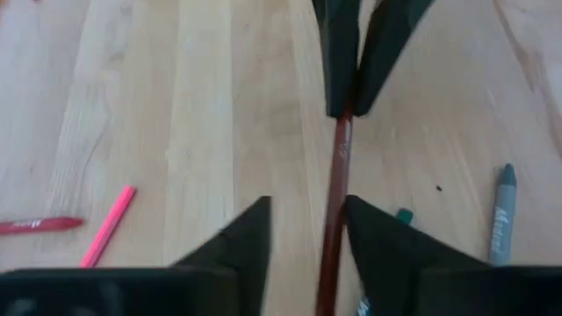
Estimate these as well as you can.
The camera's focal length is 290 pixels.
<question>If this photo were flipped top-to-bottom, which side of the grey pen located at (x=504, y=210) would the red crayon located at (x=51, y=224) be on: right or left?</question>
<answer>Left</answer>
<question>To move the red crayon located at (x=51, y=224) onto the spot of the grey pen located at (x=504, y=210) by the shortest path, which way does it go in the image, right or left?</question>
<answer>Right</answer>
